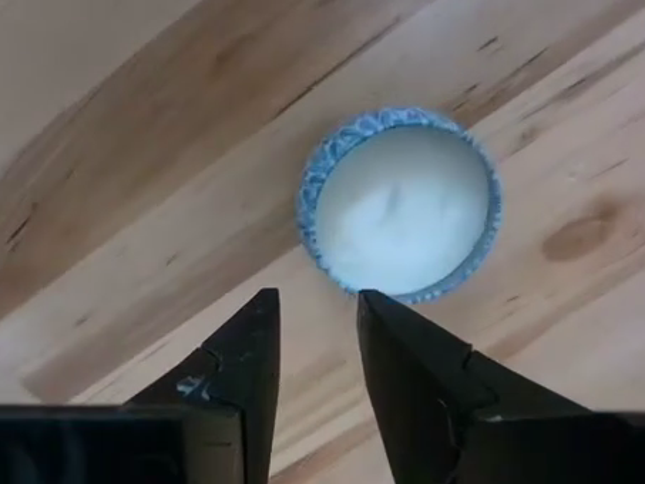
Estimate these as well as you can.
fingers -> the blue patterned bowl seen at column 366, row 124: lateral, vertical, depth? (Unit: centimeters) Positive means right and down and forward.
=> (1.7, -3.9, 4.3)
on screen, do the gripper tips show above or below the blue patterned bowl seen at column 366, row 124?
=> below
